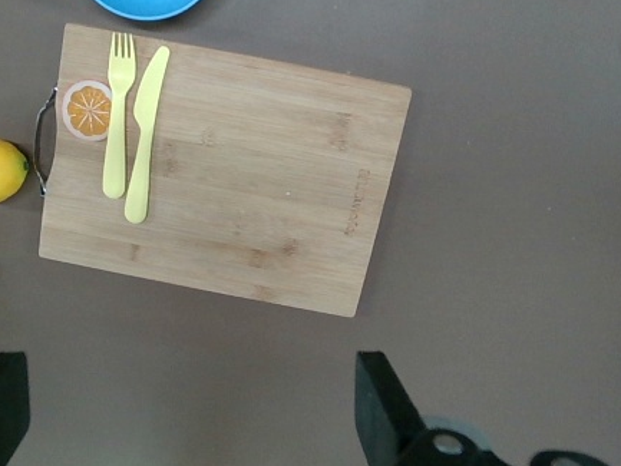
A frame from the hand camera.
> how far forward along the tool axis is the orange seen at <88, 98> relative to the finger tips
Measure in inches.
14.5 inches
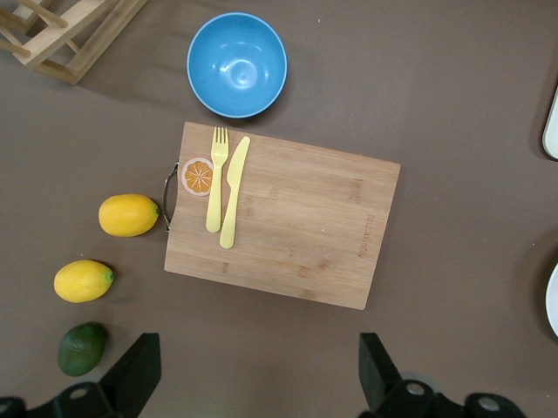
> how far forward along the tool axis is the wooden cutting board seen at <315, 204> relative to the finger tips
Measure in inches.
14.0 inches
